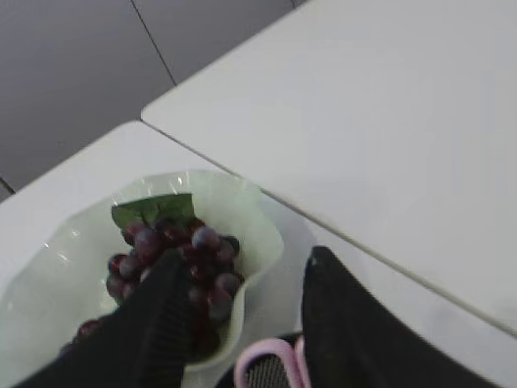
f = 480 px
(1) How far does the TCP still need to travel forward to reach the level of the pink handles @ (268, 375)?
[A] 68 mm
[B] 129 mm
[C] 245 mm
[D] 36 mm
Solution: [D]
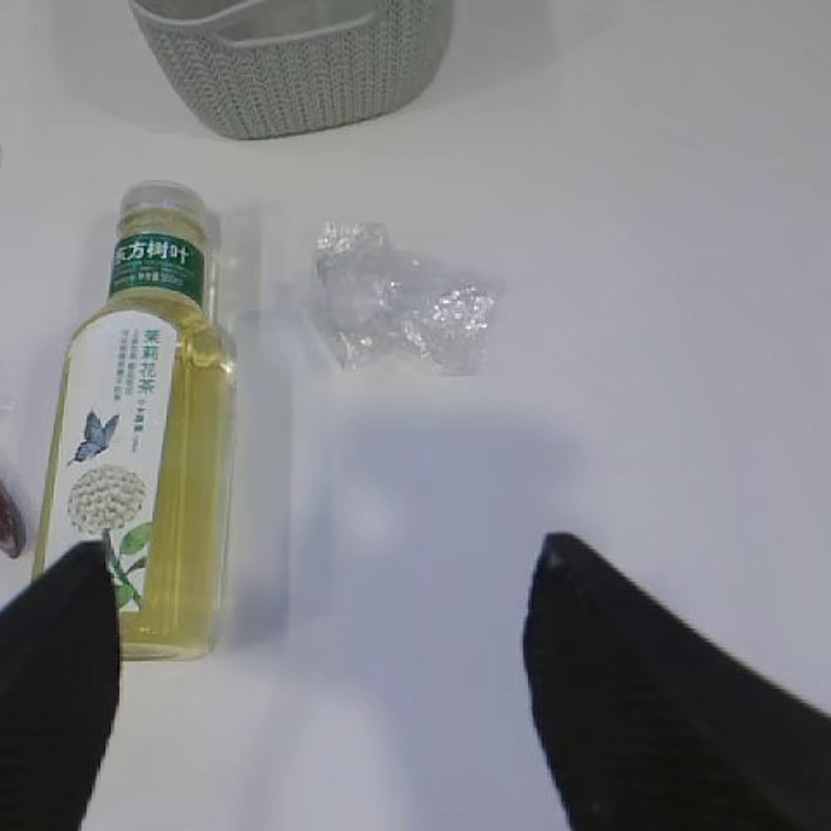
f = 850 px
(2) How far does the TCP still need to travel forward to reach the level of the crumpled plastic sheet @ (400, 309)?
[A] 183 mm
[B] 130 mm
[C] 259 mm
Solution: [C]
